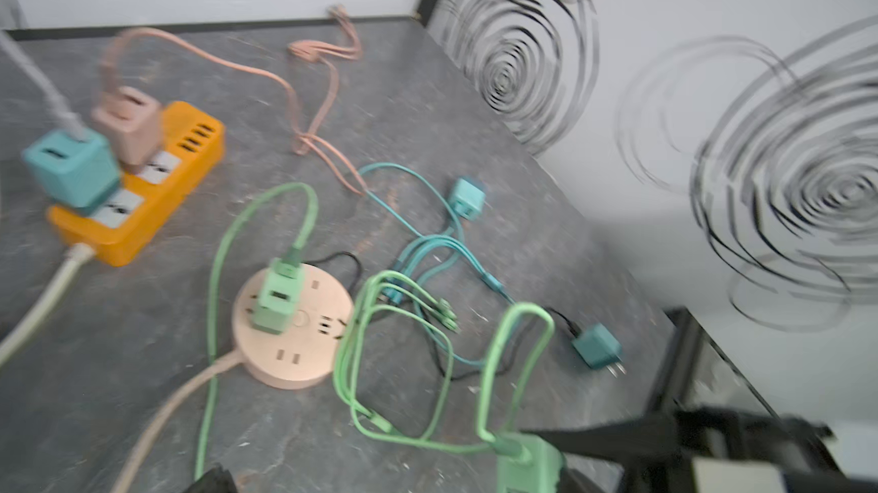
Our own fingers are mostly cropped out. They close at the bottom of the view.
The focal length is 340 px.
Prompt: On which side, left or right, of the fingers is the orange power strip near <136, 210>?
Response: left

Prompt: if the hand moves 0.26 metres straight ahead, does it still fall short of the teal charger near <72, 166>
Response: no

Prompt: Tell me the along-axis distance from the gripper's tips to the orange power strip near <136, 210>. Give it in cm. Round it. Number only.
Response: 21

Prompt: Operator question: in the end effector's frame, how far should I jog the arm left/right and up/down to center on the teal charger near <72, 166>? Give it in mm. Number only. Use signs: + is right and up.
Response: (-206, 57)

